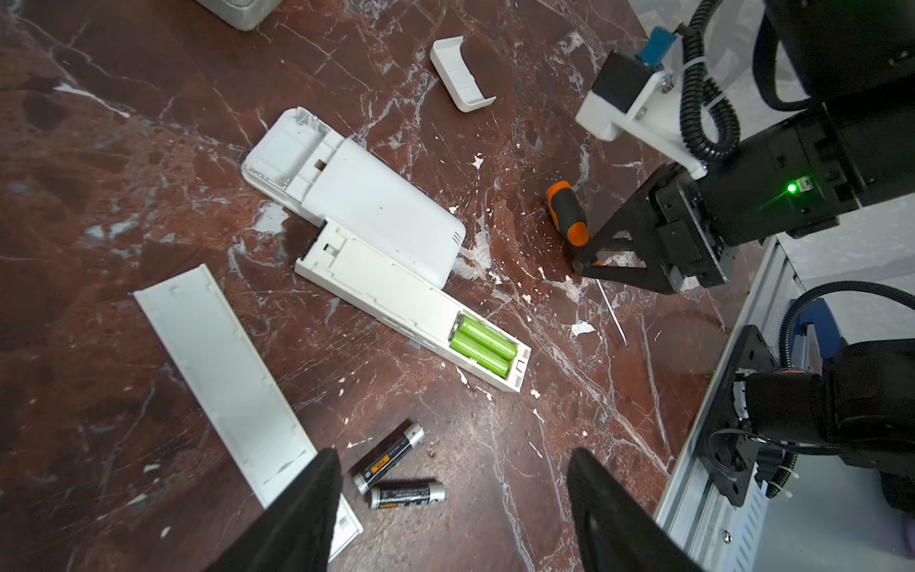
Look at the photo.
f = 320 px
[request] Because of the long white cover at (223, 376), which side of the frame is the risky lane, left or right? Return JSON.
[reply] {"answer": "left"}
[request] To centre the long white cover at (223, 376) in the shot, which way should the camera pan, right or left? Return JSON.
[reply] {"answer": "left"}
